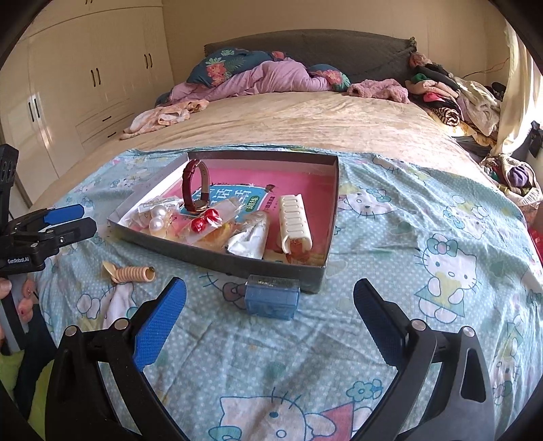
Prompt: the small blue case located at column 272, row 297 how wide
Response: 4.2cm

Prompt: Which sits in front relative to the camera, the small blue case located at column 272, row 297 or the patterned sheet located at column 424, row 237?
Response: the small blue case

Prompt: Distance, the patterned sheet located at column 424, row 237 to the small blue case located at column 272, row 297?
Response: 19.1cm

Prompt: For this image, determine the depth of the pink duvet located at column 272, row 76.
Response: 117.3cm

